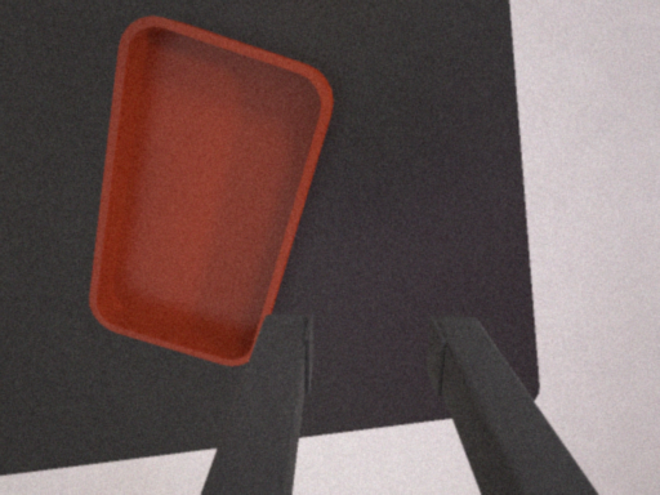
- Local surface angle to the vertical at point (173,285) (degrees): 90
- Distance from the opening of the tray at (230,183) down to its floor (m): 0.015
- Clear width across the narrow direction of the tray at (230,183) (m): 0.073
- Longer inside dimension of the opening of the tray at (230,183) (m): 0.131
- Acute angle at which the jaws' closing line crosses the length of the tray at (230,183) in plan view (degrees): 73
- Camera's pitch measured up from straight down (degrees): 22
